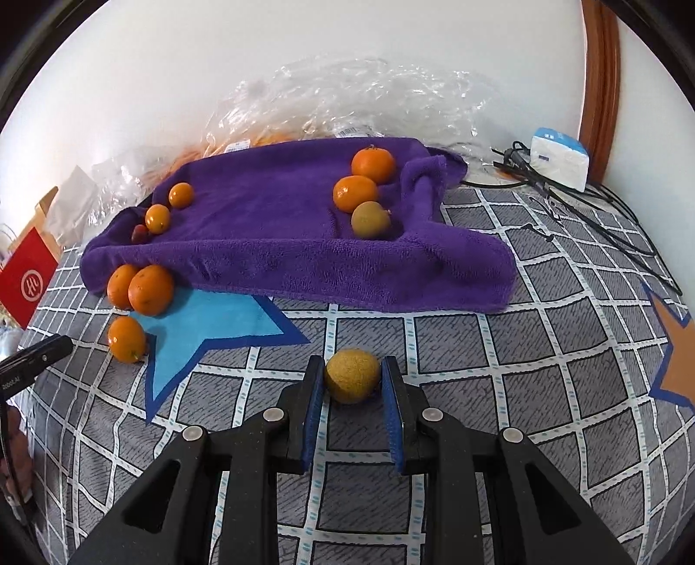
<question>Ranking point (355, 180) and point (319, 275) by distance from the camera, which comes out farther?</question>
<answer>point (355, 180)</answer>
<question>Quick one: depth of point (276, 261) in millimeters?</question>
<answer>around 145 millimeters</answer>
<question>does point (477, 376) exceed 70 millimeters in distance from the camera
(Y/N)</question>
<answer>Y</answer>
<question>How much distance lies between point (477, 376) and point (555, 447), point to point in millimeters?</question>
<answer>around 57 millimeters</answer>
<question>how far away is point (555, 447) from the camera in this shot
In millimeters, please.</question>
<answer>around 83 millimeters</answer>
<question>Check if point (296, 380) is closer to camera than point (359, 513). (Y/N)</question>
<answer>N</answer>
